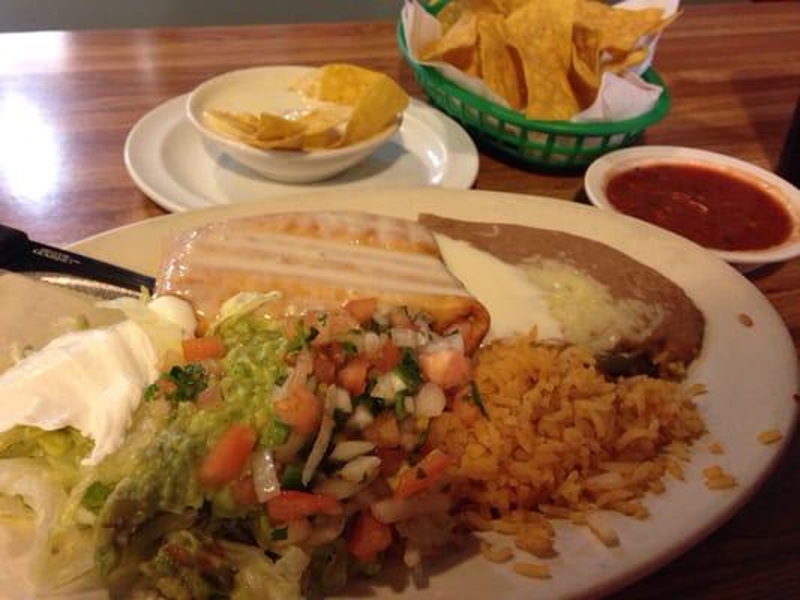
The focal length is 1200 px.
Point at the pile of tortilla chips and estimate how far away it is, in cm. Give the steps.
Position in the image: (329, 116)
Edges: (219, 134), (406, 93)
Size in the image = sqrt((406 - 219)^2 + (134 - 93)^2) = 191 px
Physical size ≈ 9.3 cm
Distance = focal length * physical size / size in the image = 1200 * 9.3 / 191 = 58.4 cm
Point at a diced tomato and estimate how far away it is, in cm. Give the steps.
Position in the image: (300, 506)
Edges: (267, 507), (339, 504)
Size in the image = sqrt((339 - 267)^2 + (507 - 504)^2) = 72 px
Physical size ≈ 2.4 cm
Distance = focal length * physical size / size in the image = 1200 * 2.4 / 72 = 40.0 cm
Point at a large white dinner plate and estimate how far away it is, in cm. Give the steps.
Position in the image: (233, 182)
Edges: (125, 164), (476, 155)
Size in the image = sqrt((476 - 125)^2 + (164 - 155)^2) = 351 px
Physical size ≈ 17.7 cm
Distance = focal length * physical size / size in the image = 1200 * 17.7 / 351 = 60.5 cm
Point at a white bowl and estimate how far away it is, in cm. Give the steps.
Position in the image: (275, 102)
Edges: (197, 87), (357, 162)
Size in the image = sqrt((357 - 197)^2 + (162 - 87)^2) = 177 px
Physical size ≈ 9.2 cm
Distance = focal length * physical size / size in the image = 1200 * 9.2 / 177 = 62.4 cm
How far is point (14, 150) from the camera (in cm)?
61.2
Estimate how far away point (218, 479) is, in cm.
39.3
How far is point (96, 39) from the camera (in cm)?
72.2
